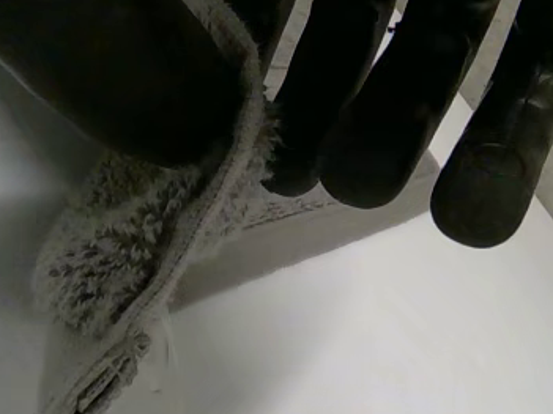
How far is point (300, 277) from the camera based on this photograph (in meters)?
0.273

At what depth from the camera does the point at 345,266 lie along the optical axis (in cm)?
29.8

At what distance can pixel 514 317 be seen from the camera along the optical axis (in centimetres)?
41.7

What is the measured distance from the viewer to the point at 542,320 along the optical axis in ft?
1.482

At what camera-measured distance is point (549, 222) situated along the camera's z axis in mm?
604

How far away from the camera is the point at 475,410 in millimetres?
321

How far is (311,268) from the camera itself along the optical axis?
28.0 cm

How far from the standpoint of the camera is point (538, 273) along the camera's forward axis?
50.0cm

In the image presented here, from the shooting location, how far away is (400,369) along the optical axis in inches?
11.52
